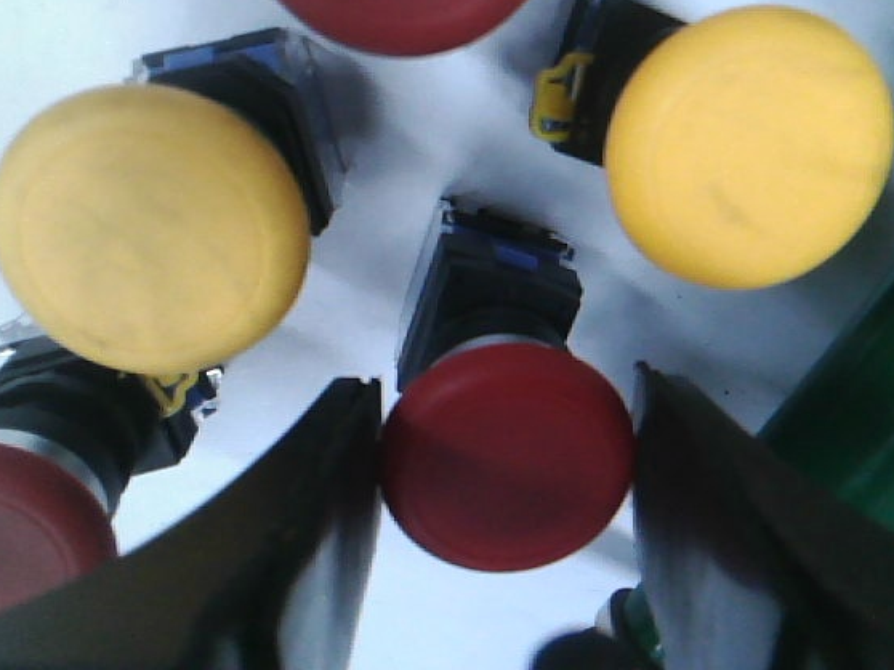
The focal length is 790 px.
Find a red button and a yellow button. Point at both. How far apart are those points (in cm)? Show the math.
Red button: at (508, 444), depth ≈ 11.3 cm
Yellow button: at (750, 140), depth ≈ 10.3 cm
Difference in the image plane ≈ 5.2 cm
Depth difference = 11.3 - 10.3 = 1.0 cm
Total distance = √(difference in the image plane² + depth difference²) = √(5.2² + 1.0²) = 5.3 cm
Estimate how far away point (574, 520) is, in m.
0.118
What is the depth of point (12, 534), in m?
0.112
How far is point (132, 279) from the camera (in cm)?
10.0
